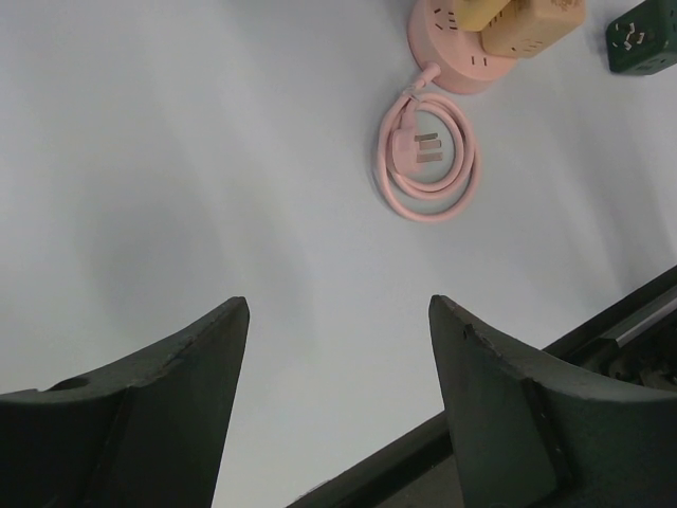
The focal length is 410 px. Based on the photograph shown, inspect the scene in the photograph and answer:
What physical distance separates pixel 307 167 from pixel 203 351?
0.25m

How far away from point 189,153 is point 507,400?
0.940ft

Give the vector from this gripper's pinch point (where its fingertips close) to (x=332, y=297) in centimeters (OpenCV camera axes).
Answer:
(-0.6, 1.5, 18.4)

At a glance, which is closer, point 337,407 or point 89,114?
point 89,114

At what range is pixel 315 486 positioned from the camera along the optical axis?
32.0cm

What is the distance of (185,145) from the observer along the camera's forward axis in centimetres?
30.4

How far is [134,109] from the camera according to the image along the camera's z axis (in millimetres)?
294

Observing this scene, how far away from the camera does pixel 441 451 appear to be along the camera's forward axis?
0.36 metres

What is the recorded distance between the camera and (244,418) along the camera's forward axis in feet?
1.00

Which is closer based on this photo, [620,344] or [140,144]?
[140,144]

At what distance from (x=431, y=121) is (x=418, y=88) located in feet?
0.10

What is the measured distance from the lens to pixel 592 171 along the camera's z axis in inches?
17.02

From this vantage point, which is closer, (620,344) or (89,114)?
(89,114)

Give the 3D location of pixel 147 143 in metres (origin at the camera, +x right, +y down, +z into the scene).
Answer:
(-0.140, -0.082, 0.296)

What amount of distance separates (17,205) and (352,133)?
0.25 m

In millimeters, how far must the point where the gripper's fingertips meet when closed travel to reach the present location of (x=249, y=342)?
181

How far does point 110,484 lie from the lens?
0.07 m

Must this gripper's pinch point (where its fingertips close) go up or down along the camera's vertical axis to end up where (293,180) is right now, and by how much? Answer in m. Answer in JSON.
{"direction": "up", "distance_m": 0.079}

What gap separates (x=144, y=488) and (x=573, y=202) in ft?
1.48

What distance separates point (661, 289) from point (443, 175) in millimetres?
302

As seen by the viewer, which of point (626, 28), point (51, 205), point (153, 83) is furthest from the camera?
point (626, 28)

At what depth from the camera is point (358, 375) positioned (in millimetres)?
336

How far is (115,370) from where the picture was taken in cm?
8.4

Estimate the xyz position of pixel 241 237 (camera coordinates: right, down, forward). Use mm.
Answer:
(-76, -15, 313)

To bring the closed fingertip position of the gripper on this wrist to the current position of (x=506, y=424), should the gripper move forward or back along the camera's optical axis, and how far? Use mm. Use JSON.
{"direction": "back", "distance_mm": 67}

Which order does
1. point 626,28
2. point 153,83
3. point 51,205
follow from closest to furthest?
point 51,205
point 153,83
point 626,28

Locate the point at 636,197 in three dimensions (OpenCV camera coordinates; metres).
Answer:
(0.324, -0.066, 0.450)
